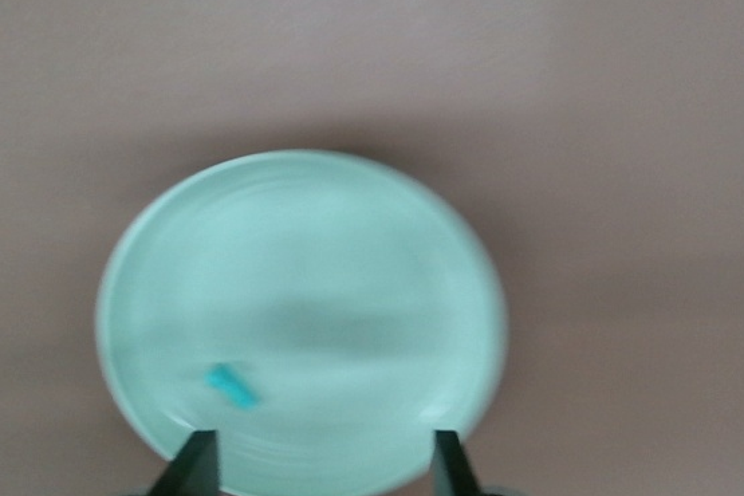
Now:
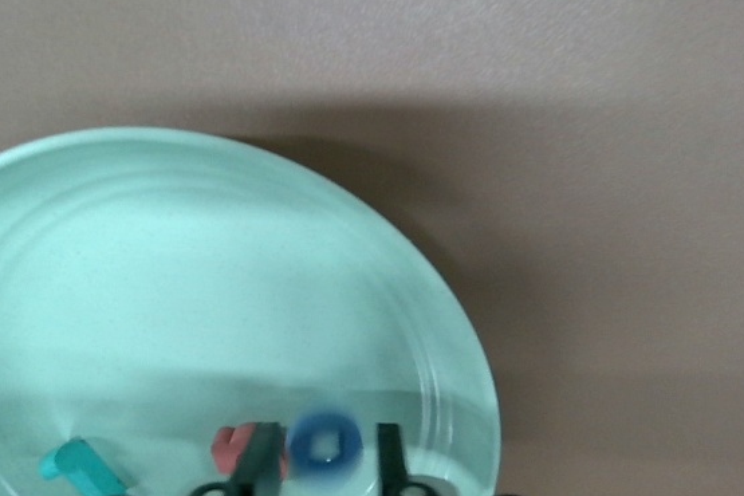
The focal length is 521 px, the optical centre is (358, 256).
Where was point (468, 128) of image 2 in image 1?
[455, 130]
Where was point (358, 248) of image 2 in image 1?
[399, 210]
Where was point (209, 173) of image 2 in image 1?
[306, 174]
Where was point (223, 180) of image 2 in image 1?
[314, 178]
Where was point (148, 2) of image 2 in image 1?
[258, 76]
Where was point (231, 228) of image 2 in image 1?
[318, 207]
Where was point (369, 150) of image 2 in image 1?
[398, 150]
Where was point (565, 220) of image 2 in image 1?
[519, 179]
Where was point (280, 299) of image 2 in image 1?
[351, 249]
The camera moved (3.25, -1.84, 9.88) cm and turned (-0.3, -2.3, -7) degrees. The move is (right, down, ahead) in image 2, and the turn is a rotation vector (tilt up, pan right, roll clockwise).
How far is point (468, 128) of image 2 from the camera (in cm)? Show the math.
Match in image 1: (455, 130)
Lens distortion: small
Without the rotation = (455, 130) rotated by (0.3, 2.3, 7) degrees = (492, 140)
Parallax in x = 492 − 468 = 24 px
Pixels from centre = 492 − 358 = 134 px
Depth = (focal length × move right − pixels from centre × move ahead) / parallax = (521 × 3.25 − 134 × 9.88) / 24 = (1693.25 − 1323.92) / 24 = 369.33 / 24 = 15.4 cm
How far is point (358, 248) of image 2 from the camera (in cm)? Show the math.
Match in image 1: (399, 210)
Lens distortion: small
Without the rotation = (399, 210) rotated by (0.3, 2.3, 7) degrees = (426, 214)
Parallax in x = 426 − 358 = 68 px
Pixels from centre = 426 − 358 = 68 px
Depth = (focal length × move right − pixels from centre × move ahead) / parallax = (521 × 3.25 − 68 × 9.88) / 68 = (1693.25 − 671.84) / 68 = 1021.41 / 68 = 15.0 cm
